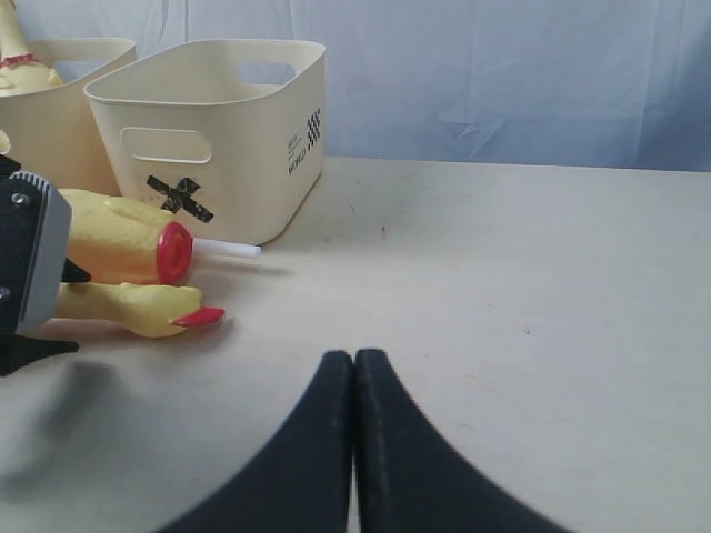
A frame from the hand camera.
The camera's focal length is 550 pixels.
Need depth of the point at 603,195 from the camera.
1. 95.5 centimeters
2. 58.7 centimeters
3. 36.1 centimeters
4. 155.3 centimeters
2
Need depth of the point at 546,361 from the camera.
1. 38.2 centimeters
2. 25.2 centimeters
1
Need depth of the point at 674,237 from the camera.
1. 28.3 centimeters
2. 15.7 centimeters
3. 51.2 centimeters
3
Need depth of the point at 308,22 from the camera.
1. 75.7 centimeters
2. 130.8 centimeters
1
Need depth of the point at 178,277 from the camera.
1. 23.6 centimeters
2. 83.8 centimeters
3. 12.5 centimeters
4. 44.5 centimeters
4
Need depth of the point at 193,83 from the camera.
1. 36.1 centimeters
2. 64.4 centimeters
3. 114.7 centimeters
2
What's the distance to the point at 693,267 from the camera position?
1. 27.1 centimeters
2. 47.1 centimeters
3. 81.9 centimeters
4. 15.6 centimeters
2
